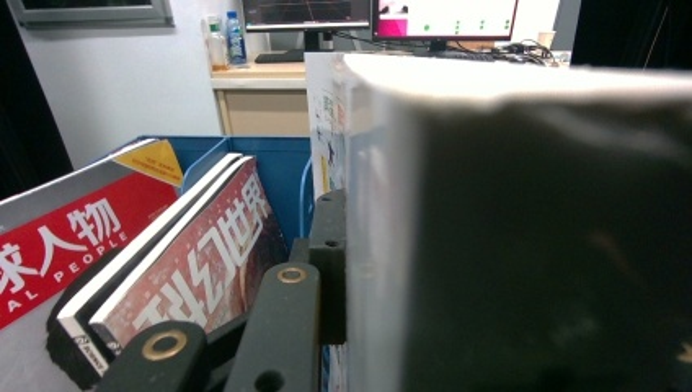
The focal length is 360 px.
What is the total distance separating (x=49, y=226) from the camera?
23.0 centimetres

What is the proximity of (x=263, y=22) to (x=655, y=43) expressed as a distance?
1.46 meters

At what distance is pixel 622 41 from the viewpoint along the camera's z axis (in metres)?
0.93

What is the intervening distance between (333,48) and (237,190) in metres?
1.76

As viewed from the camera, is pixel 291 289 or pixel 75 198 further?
pixel 75 198

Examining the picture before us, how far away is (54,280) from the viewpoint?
230 millimetres

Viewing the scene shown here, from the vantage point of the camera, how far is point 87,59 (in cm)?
141.1

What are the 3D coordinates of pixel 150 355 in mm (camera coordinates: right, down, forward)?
(-34, 28, 62)

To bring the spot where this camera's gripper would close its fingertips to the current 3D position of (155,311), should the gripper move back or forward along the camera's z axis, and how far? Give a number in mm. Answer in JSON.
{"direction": "forward", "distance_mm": 60}

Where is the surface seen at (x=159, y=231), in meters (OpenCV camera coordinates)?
(-0.105, 0.019, 0.199)

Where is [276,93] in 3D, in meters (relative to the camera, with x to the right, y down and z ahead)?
(-0.268, -0.409, 1.407)

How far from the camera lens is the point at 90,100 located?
1494mm

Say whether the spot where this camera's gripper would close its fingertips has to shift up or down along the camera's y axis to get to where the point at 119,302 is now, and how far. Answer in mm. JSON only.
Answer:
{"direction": "down", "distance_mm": 38}

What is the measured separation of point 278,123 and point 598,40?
1.09m

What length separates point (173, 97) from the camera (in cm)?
145.7

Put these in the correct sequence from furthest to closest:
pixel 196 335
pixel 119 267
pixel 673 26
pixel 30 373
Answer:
pixel 673 26 > pixel 30 373 > pixel 119 267 > pixel 196 335

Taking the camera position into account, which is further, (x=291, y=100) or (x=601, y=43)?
(x=291, y=100)

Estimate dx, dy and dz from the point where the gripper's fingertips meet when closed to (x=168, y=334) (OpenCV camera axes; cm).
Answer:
(-4.2, 1.8, -4.6)

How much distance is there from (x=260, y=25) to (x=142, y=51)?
0.54 meters

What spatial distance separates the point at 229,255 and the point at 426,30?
1.60 m

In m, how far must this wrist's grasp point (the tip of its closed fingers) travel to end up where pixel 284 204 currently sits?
0.23

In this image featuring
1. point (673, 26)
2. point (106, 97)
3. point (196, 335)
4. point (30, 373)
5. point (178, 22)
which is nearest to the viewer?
point (196, 335)

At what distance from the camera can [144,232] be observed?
197mm

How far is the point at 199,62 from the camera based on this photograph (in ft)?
4.53

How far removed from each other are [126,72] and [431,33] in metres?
1.30

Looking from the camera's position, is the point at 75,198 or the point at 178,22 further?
the point at 178,22

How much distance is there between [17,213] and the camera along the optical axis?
21.6 cm
